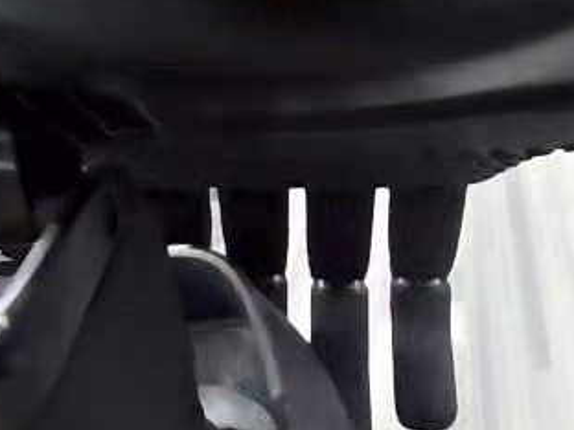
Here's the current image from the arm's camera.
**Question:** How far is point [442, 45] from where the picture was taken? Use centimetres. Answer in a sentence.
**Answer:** The z-distance from the camera to point [442, 45] is 5.4 centimetres.

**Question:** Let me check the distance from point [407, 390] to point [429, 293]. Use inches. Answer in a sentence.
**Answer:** The direct distance between point [407, 390] and point [429, 293] works out to 0.9 inches.

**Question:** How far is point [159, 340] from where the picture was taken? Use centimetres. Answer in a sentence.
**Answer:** In this image, the depth of point [159, 340] is roughly 6.6 centimetres.

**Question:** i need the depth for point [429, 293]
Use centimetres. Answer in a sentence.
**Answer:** Point [429, 293] has a depth from the camera of 13.5 centimetres.

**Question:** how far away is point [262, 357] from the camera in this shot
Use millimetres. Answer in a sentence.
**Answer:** In this image, the depth of point [262, 357] is roughly 89 millimetres.

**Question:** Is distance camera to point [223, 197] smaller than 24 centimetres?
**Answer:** Yes.

